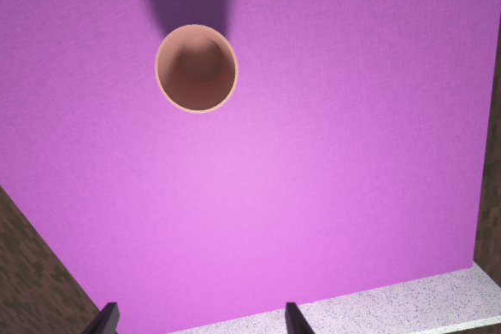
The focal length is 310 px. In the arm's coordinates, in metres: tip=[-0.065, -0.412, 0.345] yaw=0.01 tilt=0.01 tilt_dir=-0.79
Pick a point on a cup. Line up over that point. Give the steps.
Cup: pixel (196, 68)
Spot straight below the gripper: (217, 91)
Gap right in the image ≈ -0.029 m
Gap up in the image ≈ 0.031 m
Image right, in the arm's axes = (cos(yaw), sin(yaw)) = (cos(0.01), sin(0.01)) = (1.000, 0.010)
Image up, in the arm's axes = (-sin(yaw), cos(yaw)) = (-0.010, 1.000)
Move = gap right × image right + gap up × image up = -0.029 × (1.000, 0.010) + 0.031 × (-0.010, 1.000) = (-0.029, 0.031) m
New position = tip + move = (-0.065, -0.412) + (-0.029, 0.031) = (-0.094, -0.381) m
Length of the move = √((-0.029)² + 0.031²) = 0.042 m
Lined up to begin with (within 0.02 m)? 0.042 ≥ 0.02, so no
